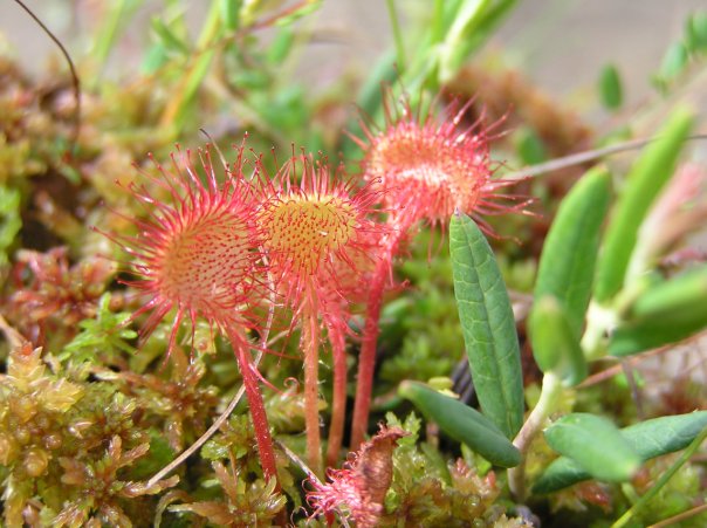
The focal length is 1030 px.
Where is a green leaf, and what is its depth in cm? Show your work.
Position in the image: (487, 324)
Opposite edges: (461, 214), (510, 437)
Size in pixels = sqrt((510 - 461)^2 + (437 - 214)^2) = 228 px
Actual size ≈ 1.8 cm
Depth = focal length * actual size / size in pixels = 1030 * 1.8 / 228 = 8.1 cm
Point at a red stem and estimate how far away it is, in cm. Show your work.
Position in the image: (370, 344)
Opposite edges: (354, 450), (393, 232)
Size in pixels = sqrt((393 - 354)^2 + (450 - 232)^2) = 221 px
Actual size ≈ 1.9 cm
Depth = focal length * actual size / size in pixels = 1030 * 1.9 / 221 = 8.9 cm
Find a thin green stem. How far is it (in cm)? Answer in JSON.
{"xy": [533, 431], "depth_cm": 8.0}
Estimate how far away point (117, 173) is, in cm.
11.8
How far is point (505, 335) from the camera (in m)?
0.079
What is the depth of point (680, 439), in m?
0.078
